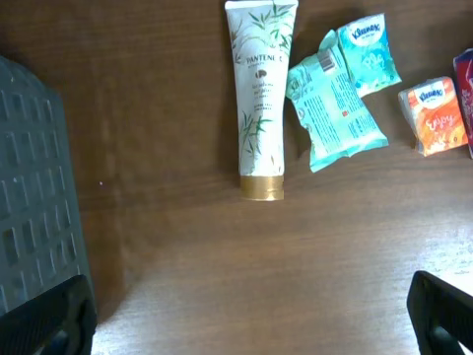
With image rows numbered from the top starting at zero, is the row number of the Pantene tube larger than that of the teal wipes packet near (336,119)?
No.
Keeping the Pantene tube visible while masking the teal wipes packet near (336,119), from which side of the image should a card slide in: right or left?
Right.
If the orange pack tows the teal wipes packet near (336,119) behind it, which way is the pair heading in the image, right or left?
Right.
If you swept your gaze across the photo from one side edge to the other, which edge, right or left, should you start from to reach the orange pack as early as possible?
Right.
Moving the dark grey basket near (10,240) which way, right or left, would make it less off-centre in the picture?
Right.
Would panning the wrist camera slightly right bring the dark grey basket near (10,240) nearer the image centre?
No.
